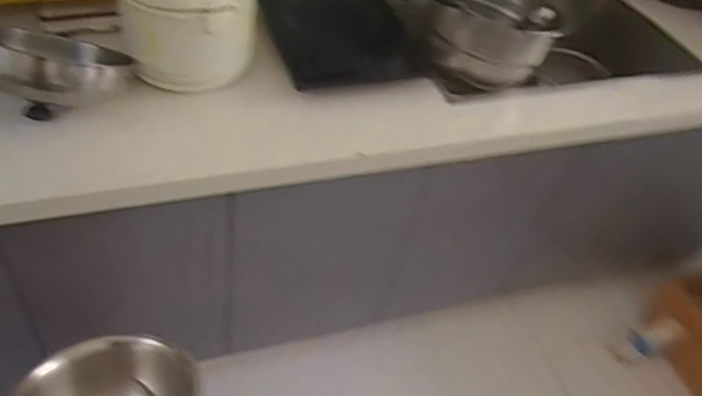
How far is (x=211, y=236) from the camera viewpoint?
1.334m

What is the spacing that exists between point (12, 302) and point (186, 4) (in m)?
0.579

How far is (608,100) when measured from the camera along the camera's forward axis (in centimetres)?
125.4

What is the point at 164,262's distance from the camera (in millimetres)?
1312

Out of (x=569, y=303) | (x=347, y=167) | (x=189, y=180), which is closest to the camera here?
(x=189, y=180)

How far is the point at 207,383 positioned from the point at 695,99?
1.247m

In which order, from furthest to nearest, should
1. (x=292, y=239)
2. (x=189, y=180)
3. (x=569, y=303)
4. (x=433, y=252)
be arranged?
(x=569, y=303), (x=433, y=252), (x=292, y=239), (x=189, y=180)

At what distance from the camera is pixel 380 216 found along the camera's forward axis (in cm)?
153.3

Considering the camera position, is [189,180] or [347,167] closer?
[189,180]

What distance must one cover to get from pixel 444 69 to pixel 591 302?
0.994 metres

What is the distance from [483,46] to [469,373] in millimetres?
941

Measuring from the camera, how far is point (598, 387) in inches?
67.61

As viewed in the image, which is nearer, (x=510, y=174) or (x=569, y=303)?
(x=510, y=174)

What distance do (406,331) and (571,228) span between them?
21.38 inches

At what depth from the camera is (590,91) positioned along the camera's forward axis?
4.180 feet

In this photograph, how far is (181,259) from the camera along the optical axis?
133.0 centimetres

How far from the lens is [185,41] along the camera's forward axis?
0.924 m

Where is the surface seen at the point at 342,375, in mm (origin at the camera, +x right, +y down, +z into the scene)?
(-29, 458, 1550)

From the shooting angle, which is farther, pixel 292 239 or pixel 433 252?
pixel 433 252

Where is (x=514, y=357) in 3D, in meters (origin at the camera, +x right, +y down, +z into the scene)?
(0.446, 0.436, 1.714)

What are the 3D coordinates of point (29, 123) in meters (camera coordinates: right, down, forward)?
(-0.535, -0.123, 0.900)

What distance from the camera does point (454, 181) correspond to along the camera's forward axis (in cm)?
154.6

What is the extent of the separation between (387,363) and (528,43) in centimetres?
90.0
